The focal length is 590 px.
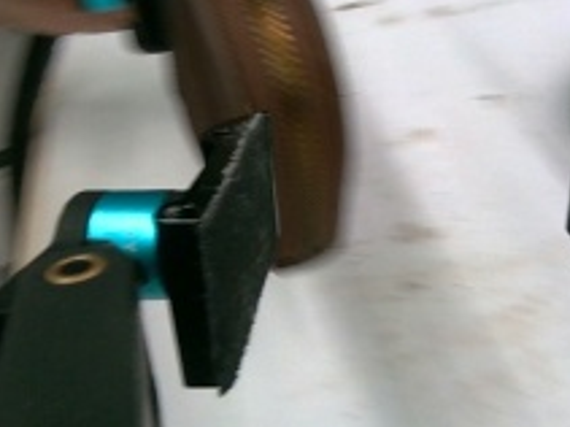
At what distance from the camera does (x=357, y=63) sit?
38.5cm

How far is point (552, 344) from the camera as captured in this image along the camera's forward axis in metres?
0.209

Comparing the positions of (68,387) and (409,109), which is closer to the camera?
(68,387)

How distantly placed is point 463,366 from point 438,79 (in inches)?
7.87

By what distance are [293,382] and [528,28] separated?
293mm

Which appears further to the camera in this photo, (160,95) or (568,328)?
(160,95)

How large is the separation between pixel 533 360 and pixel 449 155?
0.413ft

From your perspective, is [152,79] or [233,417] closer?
[233,417]

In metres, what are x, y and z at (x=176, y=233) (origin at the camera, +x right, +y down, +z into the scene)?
(-0.013, 0.002, 0.077)

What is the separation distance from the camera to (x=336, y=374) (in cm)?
22.3

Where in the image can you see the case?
(257, 39)

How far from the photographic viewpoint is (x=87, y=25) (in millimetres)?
326

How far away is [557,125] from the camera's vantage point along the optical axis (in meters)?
0.298

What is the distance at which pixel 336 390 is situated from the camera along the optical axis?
0.218m

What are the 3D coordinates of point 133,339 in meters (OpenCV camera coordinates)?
(-0.015, 0.013, 0.064)

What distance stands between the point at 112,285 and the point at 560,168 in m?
0.258

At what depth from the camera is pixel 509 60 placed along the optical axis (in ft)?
1.162

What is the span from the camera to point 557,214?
254 millimetres
